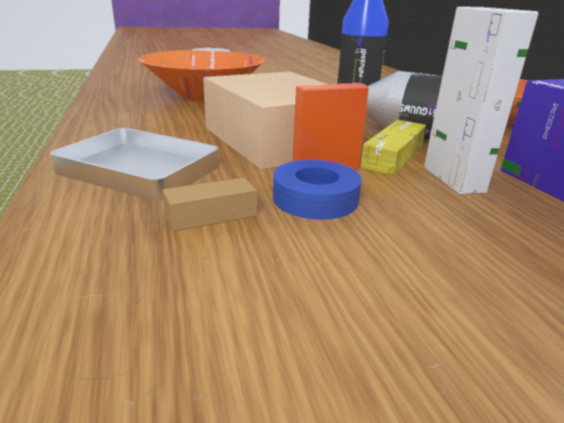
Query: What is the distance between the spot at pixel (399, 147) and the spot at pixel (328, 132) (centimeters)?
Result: 6.4
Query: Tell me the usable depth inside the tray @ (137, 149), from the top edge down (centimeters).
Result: 1.4
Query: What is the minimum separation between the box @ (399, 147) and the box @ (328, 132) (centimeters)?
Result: 0.3
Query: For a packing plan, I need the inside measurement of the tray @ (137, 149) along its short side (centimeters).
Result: 7.9
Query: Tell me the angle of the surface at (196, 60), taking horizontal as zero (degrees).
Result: 44
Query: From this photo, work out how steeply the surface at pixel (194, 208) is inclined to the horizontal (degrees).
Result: 90
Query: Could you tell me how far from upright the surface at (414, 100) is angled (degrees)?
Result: 20
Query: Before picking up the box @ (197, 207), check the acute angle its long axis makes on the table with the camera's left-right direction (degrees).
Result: 25
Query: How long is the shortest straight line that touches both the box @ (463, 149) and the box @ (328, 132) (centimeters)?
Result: 6.2
